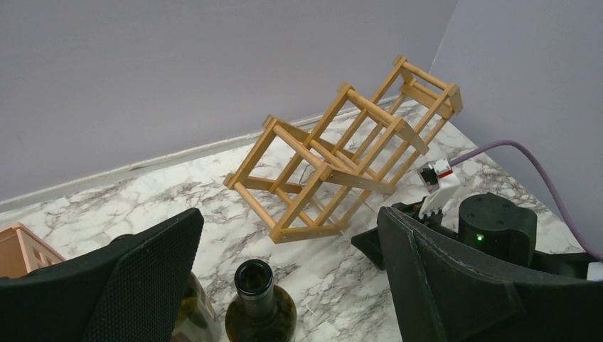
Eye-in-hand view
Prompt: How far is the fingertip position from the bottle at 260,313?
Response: About 15.9 centimeters straight-line.

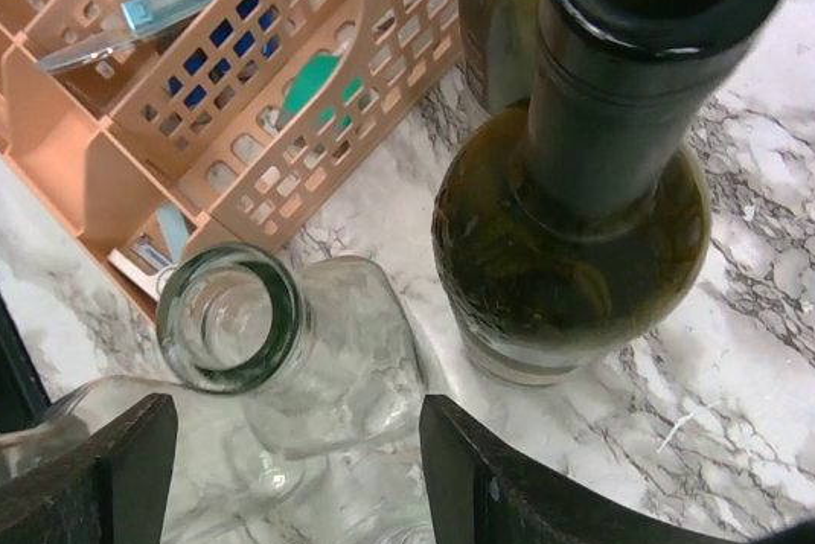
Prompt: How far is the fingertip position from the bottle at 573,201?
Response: About 7.3 centimeters straight-line.

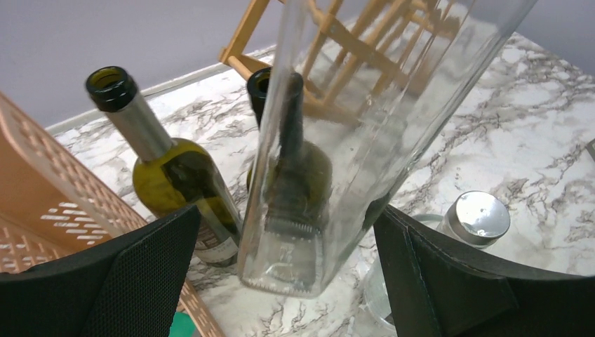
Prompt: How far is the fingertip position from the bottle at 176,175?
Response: About 14.1 centimeters straight-line.

